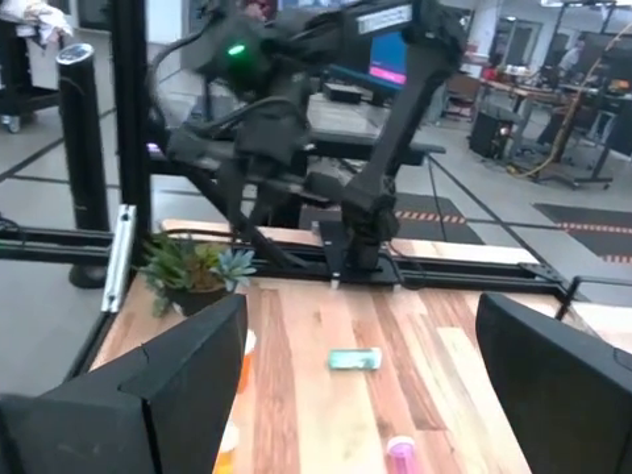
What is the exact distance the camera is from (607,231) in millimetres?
3507

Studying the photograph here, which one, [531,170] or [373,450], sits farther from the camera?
[531,170]

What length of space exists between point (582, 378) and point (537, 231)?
366.7cm

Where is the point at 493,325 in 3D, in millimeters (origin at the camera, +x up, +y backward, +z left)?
(-20, -97, -41)

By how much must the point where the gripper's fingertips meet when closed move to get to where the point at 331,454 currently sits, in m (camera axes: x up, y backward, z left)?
(-0.201, -0.320, -0.003)

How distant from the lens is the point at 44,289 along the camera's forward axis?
1.940 m

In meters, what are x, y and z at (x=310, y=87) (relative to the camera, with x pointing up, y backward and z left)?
(0.164, -0.471, 0.006)

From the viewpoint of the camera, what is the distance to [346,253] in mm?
738

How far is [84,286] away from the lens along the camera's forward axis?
199.8 cm

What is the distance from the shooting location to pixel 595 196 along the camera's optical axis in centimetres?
428.2

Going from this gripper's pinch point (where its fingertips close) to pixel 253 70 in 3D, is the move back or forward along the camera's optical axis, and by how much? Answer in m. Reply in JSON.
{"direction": "forward", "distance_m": 0.315}

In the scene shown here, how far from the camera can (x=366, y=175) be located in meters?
0.651

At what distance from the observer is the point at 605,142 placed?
174.15 inches

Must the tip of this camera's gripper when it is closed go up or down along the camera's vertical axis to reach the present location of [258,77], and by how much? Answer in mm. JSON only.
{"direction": "up", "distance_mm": 180}

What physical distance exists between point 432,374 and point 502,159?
4944 mm

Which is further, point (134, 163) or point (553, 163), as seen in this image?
point (553, 163)

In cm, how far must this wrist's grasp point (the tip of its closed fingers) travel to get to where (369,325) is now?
53.0

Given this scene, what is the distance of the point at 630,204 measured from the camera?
421.5 centimetres

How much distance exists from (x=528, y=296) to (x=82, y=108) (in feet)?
5.383

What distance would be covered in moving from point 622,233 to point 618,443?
4281 mm

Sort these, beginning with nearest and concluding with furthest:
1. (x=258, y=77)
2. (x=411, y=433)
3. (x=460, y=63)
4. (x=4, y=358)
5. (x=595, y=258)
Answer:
(x=258, y=77), (x=411, y=433), (x=460, y=63), (x=4, y=358), (x=595, y=258)

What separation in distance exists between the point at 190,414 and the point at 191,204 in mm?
2881

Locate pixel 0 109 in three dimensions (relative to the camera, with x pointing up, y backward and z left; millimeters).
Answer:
(1072, -3629, 2665)

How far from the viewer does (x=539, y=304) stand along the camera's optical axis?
0.735 metres

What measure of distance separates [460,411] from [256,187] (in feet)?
1.156

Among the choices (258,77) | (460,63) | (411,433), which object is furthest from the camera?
(460,63)

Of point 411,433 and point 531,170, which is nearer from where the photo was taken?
point 411,433
